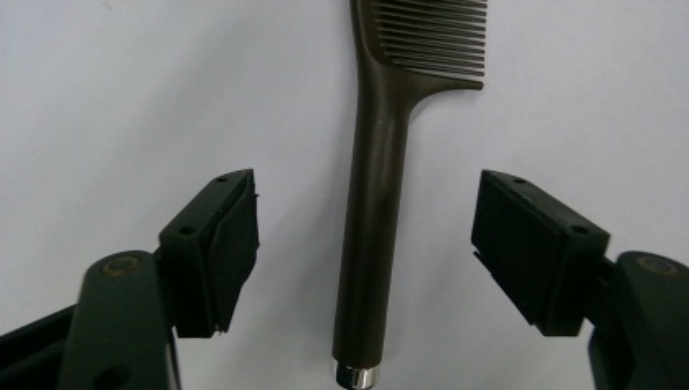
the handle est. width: 1.7 cm
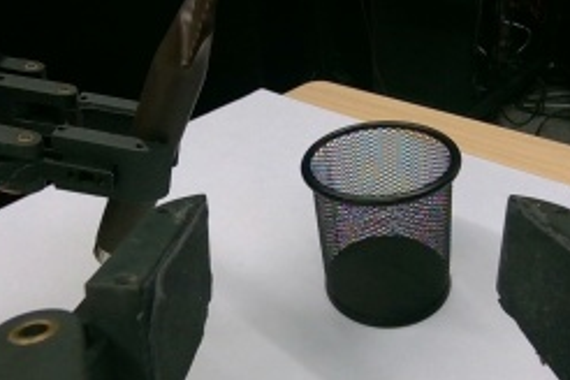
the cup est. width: 7.4 cm
